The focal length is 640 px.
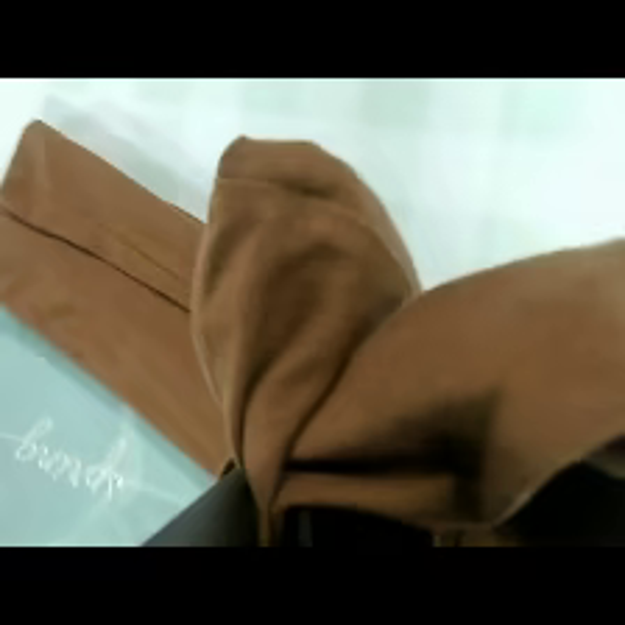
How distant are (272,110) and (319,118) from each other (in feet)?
0.102

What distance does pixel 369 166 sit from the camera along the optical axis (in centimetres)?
36.8

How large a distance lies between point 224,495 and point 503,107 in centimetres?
27.8

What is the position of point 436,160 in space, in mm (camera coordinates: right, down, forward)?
(91, -104, 354)

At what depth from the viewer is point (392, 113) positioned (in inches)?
14.21

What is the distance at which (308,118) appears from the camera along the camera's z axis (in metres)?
0.379

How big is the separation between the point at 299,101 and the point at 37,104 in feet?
0.642

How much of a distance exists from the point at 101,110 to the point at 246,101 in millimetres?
108

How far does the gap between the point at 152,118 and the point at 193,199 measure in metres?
0.062

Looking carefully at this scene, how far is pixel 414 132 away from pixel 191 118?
143mm

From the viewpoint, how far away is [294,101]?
0.382 metres

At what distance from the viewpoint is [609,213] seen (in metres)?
0.323

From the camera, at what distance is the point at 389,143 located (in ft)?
1.191

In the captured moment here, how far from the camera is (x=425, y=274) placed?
36.2cm

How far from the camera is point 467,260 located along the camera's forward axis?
352 millimetres

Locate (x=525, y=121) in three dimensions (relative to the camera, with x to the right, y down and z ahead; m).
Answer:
(0.133, -0.118, 0.335)

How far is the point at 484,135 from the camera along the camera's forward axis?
0.343 metres

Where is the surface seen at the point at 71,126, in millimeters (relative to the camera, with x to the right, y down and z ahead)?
(-138, -153, 443)
